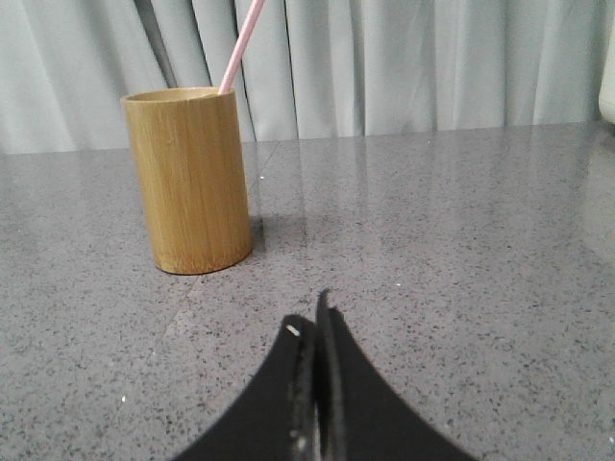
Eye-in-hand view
**Question:** How much deeper does point <421, 31> sit in the image than the bamboo holder near <189, 179>? Report lengths in millimeters. Tell me briefly.
**Answer:** The front-to-back separation from the bamboo holder near <189, 179> back to point <421, 31> is 362 millimeters.

**Question:** Distance of point <241, 312> relative to the bamboo holder near <189, 179>? Report lengths in millimeters. Tell me briefly.
**Answer:** Going straight from the bamboo holder near <189, 179> to point <241, 312> covers 100 millimeters.

**Question:** Out of point <555, 384> and point <34, 90>, which one is the farther away? Tell me briefly.
**Answer:** For point <555, 384> versus point <34, 90>, the deeper object is point <34, 90>.

**Question:** How far away from the viewer does point <426, 52> sit? Report lengths in millimeters. Tell me briefly.
**Answer:** The z-distance from the camera to point <426, 52> is 706 millimeters.

**Question:** Depth of point <241, 312> from the viewer? Report lengths in millimeters. Tell me briefly.
**Answer:** The distance from the camera to point <241, 312> is 310 millimeters.

**Question:** What depth would a depth sensor at the camera report for point <381, 326>? Report lengths in millimeters. Tell me briefly.
**Answer:** Point <381, 326> sits 283 millimeters from the camera.

**Question:** What's the depth to point <126, 16>? Report lengths in millimeters. Tell me briefly.
**Answer:** The distance between the lens and point <126, 16> is 703 millimeters.

**Question:** How far off is point <555, 384> from point <426, 52>? Report lengths in millimeters. Tell me briefly.
**Answer:** Point <555, 384> lies at a distance from point <426, 52> of about 581 millimeters.

